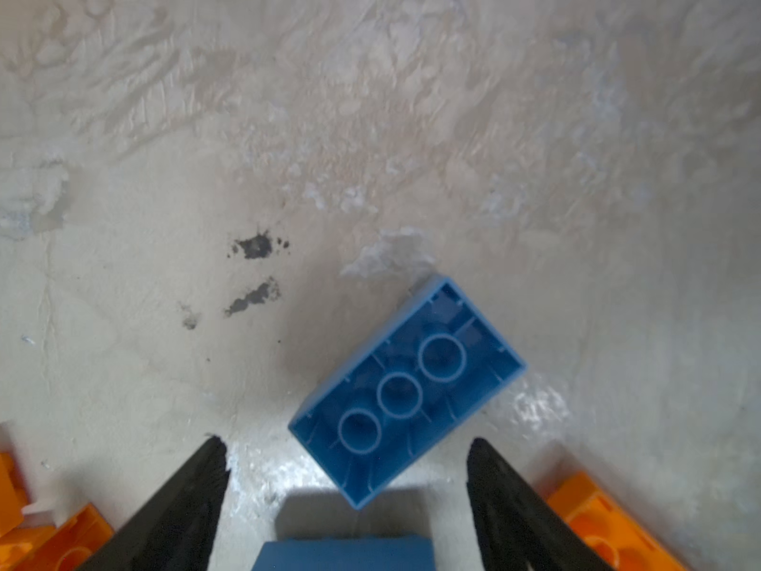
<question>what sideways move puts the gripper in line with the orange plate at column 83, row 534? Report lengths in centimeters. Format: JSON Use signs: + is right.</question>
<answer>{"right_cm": -10.8}</answer>
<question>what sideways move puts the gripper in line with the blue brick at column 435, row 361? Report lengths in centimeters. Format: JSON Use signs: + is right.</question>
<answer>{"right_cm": 2.7}</answer>
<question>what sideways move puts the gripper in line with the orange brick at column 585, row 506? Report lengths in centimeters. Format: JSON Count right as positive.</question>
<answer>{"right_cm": 7.2}</answer>
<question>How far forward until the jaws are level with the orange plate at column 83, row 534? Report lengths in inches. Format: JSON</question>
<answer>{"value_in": 0.6}</answer>
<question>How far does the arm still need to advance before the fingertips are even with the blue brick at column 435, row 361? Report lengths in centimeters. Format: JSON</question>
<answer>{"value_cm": 1.3}</answer>
